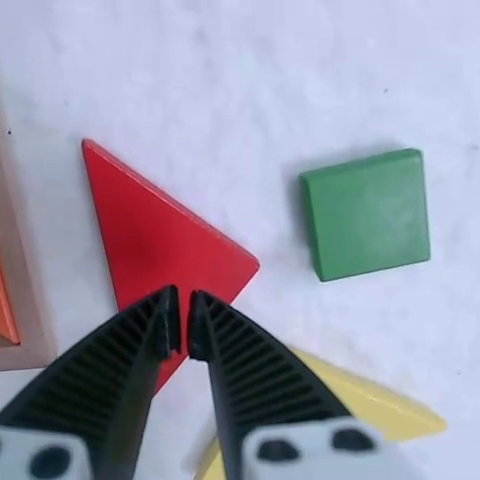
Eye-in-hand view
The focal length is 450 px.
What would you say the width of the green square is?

It's about 0.036 m across.

